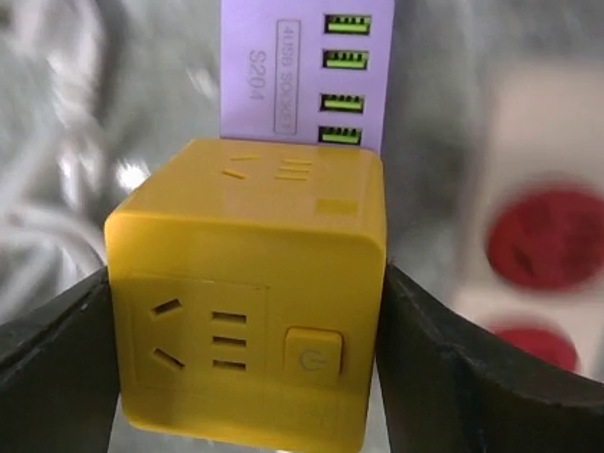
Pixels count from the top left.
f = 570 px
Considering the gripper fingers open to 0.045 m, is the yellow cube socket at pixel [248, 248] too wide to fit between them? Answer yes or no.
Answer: Yes
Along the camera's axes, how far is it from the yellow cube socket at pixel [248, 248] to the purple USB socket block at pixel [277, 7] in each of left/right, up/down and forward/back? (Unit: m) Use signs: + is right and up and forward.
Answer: +0.006, +0.064, +0.044
